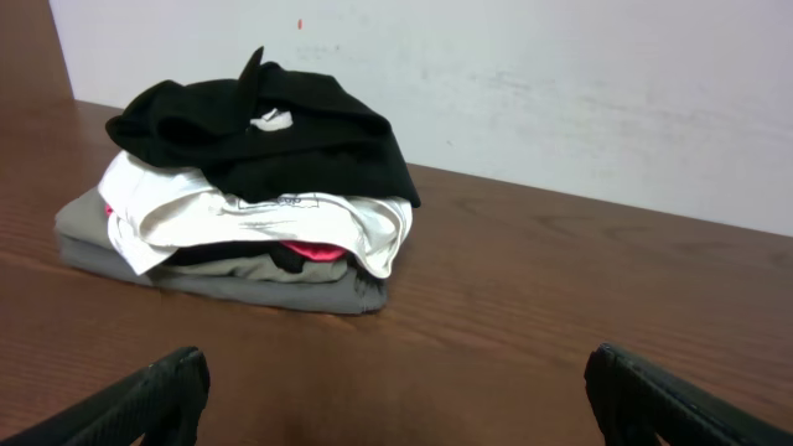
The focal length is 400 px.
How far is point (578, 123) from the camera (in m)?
0.570
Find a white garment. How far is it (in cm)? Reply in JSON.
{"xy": [175, 212], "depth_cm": 27.4}
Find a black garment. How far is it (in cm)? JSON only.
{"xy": [182, 128], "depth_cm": 26.1}
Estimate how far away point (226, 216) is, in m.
0.281
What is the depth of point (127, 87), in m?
0.609
